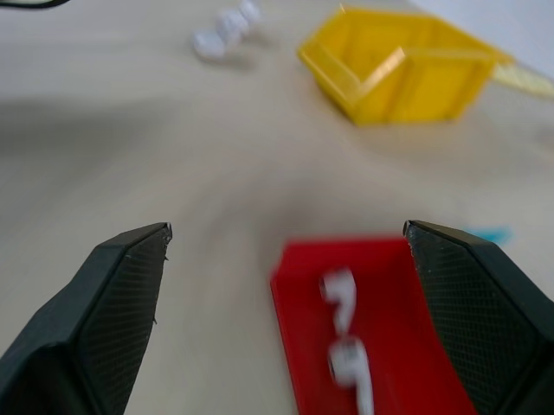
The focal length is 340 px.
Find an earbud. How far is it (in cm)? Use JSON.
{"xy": [349, 367], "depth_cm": 17.7}
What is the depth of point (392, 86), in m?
0.322
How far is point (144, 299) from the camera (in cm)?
8.4
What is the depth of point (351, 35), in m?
0.382
